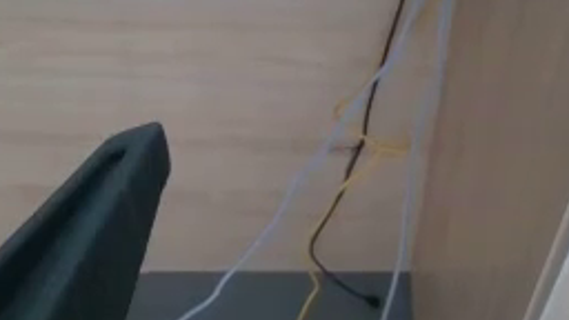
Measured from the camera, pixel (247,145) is 108.2 cm away.
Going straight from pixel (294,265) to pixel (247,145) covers 29.6 cm.
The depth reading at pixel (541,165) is 50.3 cm.
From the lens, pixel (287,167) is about 111.1 cm away.
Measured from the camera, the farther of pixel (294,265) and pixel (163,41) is pixel (294,265).
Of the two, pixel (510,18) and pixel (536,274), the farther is pixel (510,18).
